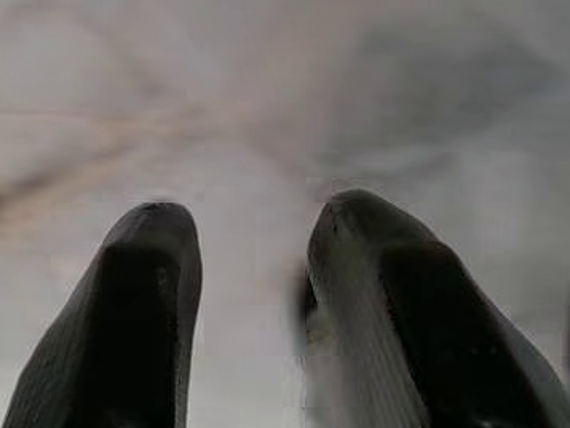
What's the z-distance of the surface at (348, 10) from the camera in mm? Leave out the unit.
739
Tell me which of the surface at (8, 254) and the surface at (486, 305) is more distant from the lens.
surface at (8, 254)
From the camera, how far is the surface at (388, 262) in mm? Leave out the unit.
73
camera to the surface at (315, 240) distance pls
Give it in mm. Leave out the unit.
101
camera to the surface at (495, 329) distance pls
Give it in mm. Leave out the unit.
68
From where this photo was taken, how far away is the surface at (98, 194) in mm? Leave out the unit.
668
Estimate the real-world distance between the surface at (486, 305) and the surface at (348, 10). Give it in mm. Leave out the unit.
713
